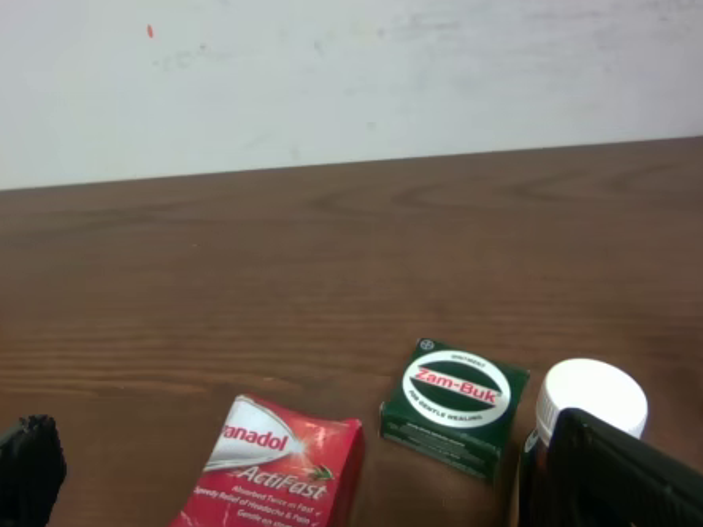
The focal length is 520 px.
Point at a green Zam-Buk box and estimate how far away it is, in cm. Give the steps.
Position in the image: (449, 408)
Endpoints: (397, 385), (510, 426)
Size in the image = √((510 − 397)² + (426 − 385)²) = 120 px
Actual size ≈ 6.0 cm
Distance from the camera = focal length × actual size ÷ size in the image = 520 × 6.0 ÷ 120 = 26.0 cm
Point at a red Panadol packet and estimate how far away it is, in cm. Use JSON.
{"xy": [276, 484], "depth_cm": 22.9}
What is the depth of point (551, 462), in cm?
9.5
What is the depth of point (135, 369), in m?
0.35
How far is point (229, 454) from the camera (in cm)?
24.4
